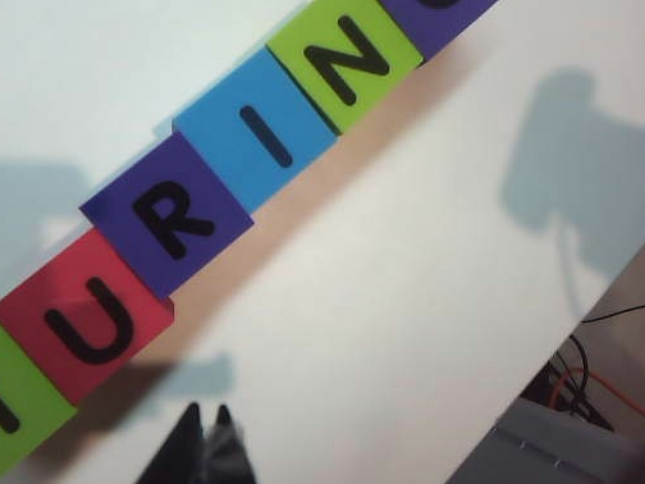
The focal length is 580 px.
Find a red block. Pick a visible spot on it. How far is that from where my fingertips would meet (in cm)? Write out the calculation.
Where the fingertips would meet: at (206, 428), depth ~ 9.5 cm
Red block: at (82, 315), depth ~ 23.0 cm
Forward = object depth - fingertip depth = 23.0 - 9.5 = 13.5 cm
Right of the fingertips ~ -6.2 cm
Down from the fingertips ~ 1.0 cm
Distance = sqrt(forward**2 + right**2 + down**2) = sqrt(13.5**2 + (-6.2)**2 + 1.0**2) = 14.9 cm
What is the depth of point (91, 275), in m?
0.23
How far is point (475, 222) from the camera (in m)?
0.31
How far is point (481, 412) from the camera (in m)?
0.31
